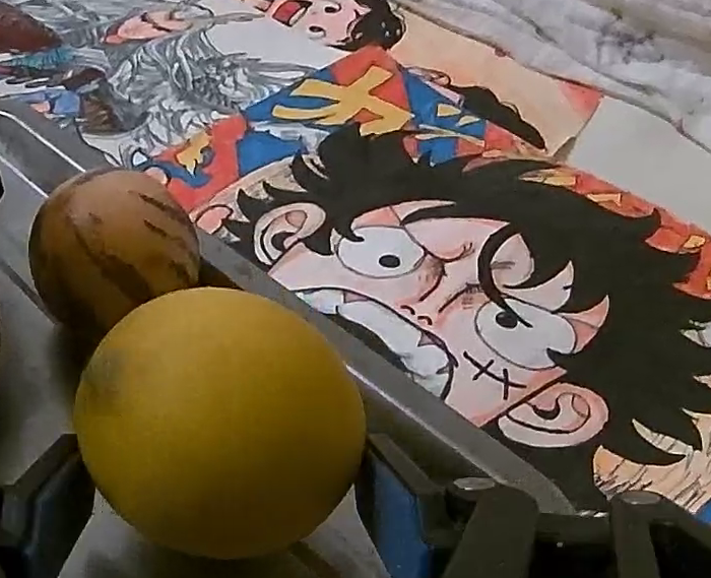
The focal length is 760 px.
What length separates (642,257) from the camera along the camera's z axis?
10.79 inches

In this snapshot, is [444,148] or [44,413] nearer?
[44,413]

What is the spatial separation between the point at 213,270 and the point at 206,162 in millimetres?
81

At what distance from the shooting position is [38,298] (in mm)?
221

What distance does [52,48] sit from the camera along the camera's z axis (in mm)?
351

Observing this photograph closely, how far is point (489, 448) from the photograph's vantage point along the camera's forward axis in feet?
0.63

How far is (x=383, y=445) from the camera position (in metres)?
0.13

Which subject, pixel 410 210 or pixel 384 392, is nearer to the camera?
pixel 384 392

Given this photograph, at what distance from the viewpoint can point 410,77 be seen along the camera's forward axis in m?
0.35

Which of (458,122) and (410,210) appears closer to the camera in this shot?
(410,210)

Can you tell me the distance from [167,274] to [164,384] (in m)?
0.08

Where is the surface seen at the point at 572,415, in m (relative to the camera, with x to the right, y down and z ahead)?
(0.065, 0.037, 0.219)

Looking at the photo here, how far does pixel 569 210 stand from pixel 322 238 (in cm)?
10.0

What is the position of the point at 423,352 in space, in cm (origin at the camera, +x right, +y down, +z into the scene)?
(2.1, 1.9, 22.9)

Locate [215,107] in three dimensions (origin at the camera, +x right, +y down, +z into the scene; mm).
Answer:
(-61, -81, 327)

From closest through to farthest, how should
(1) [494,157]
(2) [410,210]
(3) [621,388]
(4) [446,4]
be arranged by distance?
(3) [621,388] < (2) [410,210] < (1) [494,157] < (4) [446,4]

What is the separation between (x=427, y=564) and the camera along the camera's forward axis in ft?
0.33

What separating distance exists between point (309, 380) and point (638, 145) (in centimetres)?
27.9

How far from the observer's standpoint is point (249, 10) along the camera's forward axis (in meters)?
0.41

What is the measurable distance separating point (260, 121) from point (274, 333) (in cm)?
20.1

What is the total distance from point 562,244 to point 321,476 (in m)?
0.18

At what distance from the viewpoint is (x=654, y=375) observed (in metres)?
0.23

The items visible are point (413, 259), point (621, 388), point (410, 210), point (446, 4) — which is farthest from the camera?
point (446, 4)
